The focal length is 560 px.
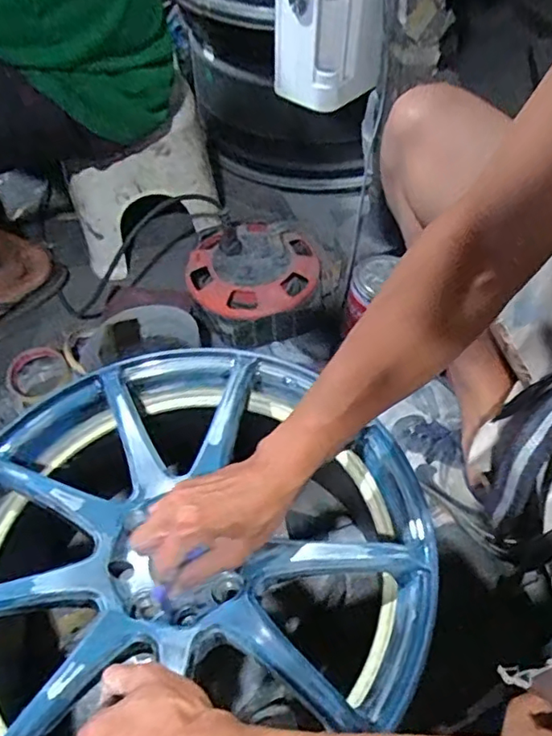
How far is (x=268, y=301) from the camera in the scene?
2.728 ft

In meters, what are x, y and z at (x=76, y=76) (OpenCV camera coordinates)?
(-0.230, -0.335, 0.681)

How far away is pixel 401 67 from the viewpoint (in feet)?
2.263

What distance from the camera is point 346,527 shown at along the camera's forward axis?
69.1 cm

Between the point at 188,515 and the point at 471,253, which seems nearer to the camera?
the point at 471,253

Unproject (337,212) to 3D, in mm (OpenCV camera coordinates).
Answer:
(121, -298, 1101)

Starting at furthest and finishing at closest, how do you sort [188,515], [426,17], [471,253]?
1. [426,17]
2. [188,515]
3. [471,253]

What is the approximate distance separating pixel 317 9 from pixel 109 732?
70.5cm

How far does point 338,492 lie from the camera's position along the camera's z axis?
0.704 meters

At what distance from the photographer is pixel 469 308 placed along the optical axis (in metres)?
0.406

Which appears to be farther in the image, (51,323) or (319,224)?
(319,224)

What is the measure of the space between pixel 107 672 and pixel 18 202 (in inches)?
37.55

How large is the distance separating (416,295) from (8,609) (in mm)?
406

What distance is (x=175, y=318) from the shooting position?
82.2 cm

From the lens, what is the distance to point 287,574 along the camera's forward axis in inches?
18.43

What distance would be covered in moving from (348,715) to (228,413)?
0.935 ft

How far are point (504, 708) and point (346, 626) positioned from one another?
179 mm

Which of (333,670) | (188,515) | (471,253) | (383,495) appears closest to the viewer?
(471,253)

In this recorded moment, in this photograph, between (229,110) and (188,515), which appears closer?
(188,515)

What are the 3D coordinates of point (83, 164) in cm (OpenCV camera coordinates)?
(-26.6, -28.0, 81.0)

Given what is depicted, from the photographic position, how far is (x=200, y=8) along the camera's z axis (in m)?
0.879

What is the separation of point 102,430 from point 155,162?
0.440m

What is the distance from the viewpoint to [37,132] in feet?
2.333
